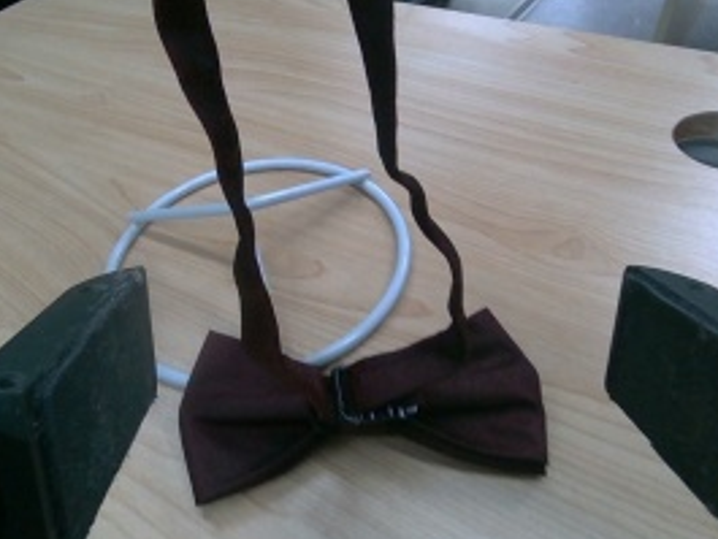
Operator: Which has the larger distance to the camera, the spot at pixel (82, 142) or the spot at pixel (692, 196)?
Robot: The spot at pixel (82, 142).
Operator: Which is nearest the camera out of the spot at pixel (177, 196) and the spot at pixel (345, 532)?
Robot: The spot at pixel (345, 532).
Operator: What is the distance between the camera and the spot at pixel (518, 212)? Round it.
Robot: 27 cm.
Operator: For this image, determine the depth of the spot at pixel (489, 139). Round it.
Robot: 31 cm.
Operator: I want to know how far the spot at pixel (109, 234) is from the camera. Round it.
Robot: 28 cm.
